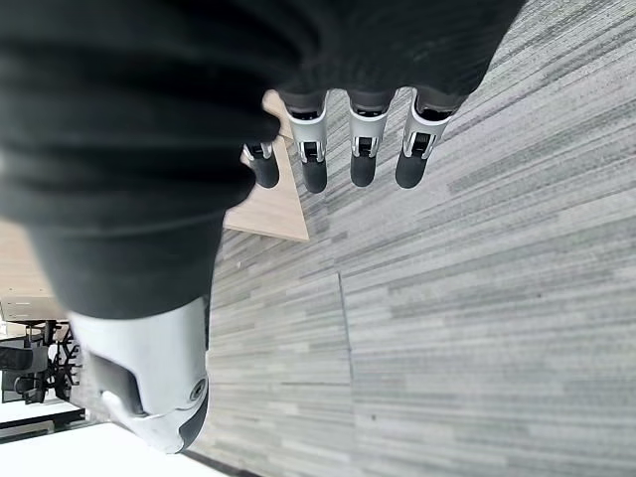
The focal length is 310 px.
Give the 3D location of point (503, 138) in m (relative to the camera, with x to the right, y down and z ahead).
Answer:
(0.386, -0.222, 0.608)

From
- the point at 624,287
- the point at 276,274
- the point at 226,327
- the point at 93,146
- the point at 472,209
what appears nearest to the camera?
the point at 93,146

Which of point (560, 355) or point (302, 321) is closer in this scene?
point (560, 355)

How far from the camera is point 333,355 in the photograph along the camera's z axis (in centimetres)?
89.1

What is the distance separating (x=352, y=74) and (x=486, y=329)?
2.187 ft

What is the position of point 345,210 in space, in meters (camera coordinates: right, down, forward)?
(0.120, -0.124, 0.898)

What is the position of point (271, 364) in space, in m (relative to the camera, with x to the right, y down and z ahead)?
(-0.112, 0.390, 1.101)

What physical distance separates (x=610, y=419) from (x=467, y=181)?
18.12 inches

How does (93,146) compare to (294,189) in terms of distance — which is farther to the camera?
(294,189)

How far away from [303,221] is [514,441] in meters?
0.73

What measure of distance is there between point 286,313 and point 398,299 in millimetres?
435

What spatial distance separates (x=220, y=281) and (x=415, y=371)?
0.98 meters

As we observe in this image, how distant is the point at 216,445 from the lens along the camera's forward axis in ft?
4.44

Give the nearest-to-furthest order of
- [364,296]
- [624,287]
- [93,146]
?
1. [93,146]
2. [624,287]
3. [364,296]

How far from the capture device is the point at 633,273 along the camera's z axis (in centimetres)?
45.9

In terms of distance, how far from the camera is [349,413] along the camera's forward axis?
0.83 metres

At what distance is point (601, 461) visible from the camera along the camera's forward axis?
467 mm

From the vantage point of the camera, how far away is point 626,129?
1.553 feet

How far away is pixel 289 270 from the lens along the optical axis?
106.6 centimetres

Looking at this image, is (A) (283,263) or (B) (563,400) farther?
(A) (283,263)

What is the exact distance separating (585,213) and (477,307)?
23.5cm

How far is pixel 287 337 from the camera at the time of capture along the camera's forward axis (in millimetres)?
1048

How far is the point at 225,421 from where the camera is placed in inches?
51.72
